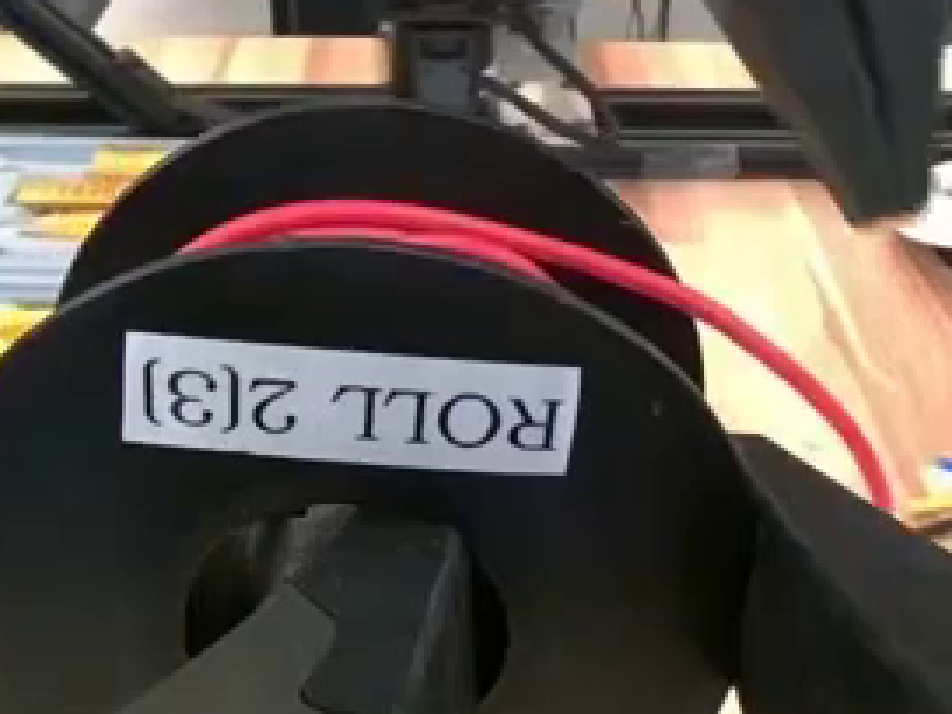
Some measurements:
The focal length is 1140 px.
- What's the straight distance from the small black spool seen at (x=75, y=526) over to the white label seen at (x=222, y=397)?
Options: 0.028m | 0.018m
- 0.018m
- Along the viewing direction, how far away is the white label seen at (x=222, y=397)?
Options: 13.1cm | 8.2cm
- 8.2cm
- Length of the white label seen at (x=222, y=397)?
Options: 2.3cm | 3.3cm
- 3.3cm
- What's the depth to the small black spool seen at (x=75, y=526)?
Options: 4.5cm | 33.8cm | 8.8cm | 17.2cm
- 8.8cm
